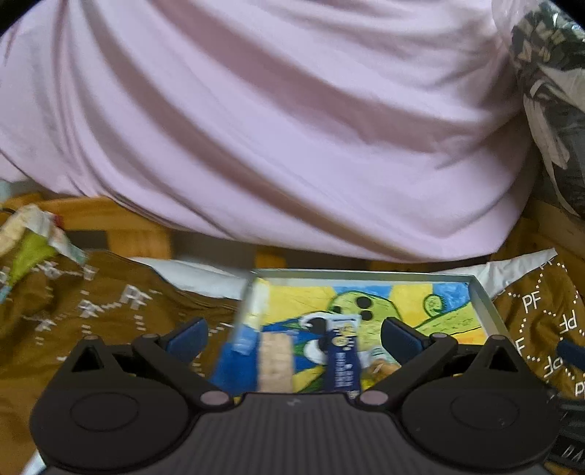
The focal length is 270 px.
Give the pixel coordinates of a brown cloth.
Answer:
(110, 314)

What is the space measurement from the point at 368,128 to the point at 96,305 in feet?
1.48

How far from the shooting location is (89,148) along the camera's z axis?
332 mm

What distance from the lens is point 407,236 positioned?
0.38m

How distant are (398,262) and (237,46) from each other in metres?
0.40

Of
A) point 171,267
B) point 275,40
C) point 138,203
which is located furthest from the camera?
point 171,267

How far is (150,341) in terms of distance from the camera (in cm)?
9.1

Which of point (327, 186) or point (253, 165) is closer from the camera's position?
point (253, 165)

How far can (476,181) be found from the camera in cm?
39.7

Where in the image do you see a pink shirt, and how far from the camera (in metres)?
(274,128), 0.345 metres

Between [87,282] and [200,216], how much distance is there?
0.19m

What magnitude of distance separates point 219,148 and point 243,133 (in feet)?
0.12

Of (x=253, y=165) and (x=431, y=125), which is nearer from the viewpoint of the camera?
(x=253, y=165)

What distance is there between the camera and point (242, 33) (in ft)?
0.91

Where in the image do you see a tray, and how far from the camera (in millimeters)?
(486,300), 325 millimeters

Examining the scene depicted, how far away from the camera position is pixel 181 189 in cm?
33.9

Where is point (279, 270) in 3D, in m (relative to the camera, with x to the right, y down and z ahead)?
(-0.022, 0.024, 0.394)

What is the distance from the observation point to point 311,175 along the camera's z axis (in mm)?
348

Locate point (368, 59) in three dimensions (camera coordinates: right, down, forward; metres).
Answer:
(0.113, -0.301, 0.331)

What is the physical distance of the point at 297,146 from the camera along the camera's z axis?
35.3cm
